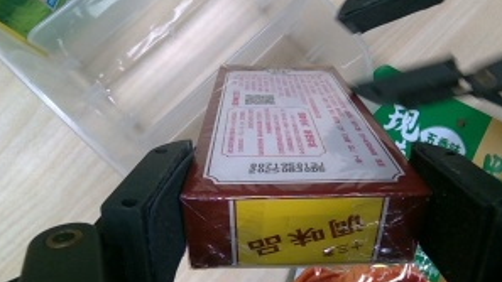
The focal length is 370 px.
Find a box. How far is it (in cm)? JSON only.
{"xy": [305, 193], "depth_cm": 8.1}
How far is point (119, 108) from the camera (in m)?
0.239
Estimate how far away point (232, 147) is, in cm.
9.6
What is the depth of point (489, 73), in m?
0.124
